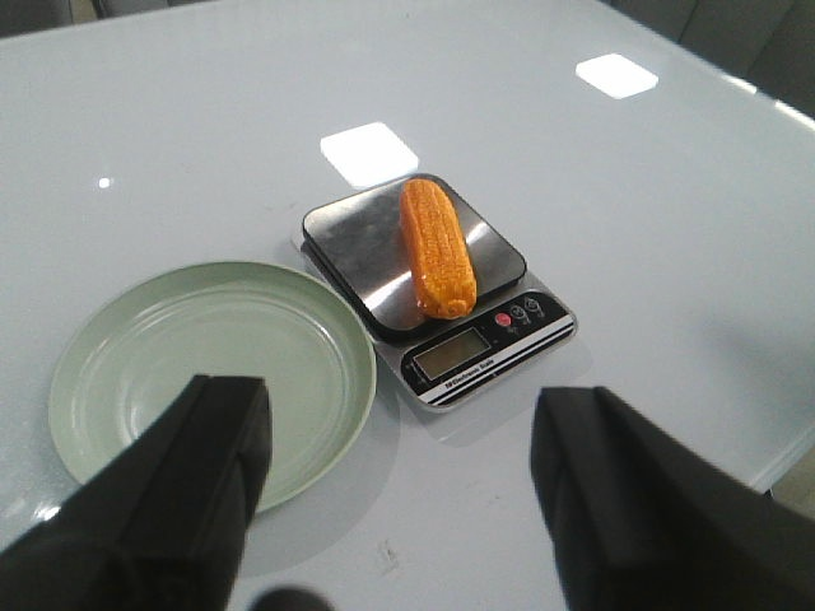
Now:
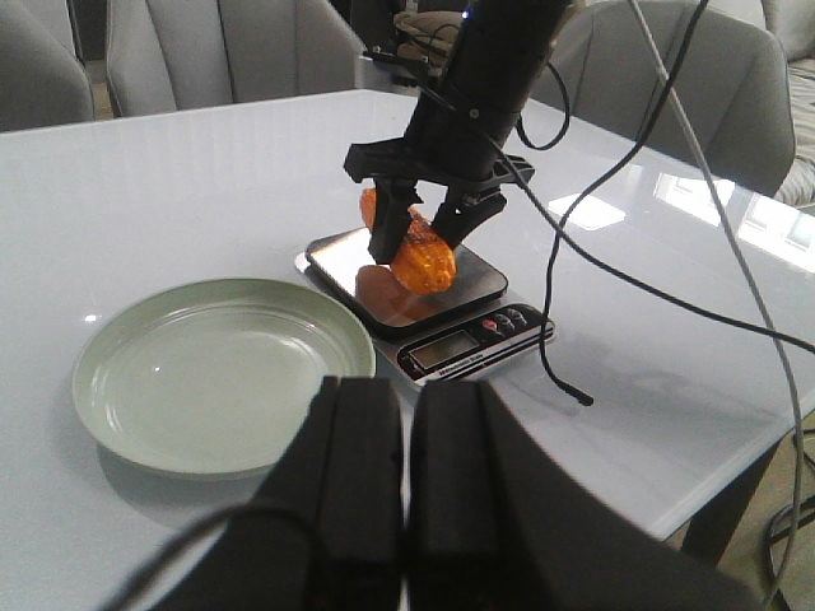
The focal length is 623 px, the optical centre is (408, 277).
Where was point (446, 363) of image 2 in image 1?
[453, 372]
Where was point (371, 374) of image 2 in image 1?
[372, 388]
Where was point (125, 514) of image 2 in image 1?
hidden
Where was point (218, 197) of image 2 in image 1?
[207, 139]
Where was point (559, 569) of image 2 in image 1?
on the gripper
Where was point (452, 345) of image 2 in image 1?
[461, 348]
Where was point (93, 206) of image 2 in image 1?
[70, 153]
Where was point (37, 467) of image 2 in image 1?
[20, 500]
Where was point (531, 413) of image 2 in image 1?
hidden
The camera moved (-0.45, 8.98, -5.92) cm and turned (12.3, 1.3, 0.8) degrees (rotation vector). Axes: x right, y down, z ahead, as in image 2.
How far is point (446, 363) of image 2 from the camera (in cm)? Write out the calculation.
In image 1: (453, 372)
Lens distortion: small
Without the rotation = (453, 372) rotated by (-12.3, -1.3, -0.8) degrees = (443, 515)
Disparity in y = 515 − 363 = 152 px
Pixels from centre = 515 − 277 = 238 px
Depth = (focal length × move down − pixels from centre × move ahead) / disparity = (623 × 8.98 − 238 × (-5.92)) / 152 = (5594.54 − (-1408.96)) / 152 = 7003.5 / 152 = 46.1 cm
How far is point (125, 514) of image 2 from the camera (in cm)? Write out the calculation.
In image 1: hidden, so can't triangulate
Depth ≈ 35.7 cm
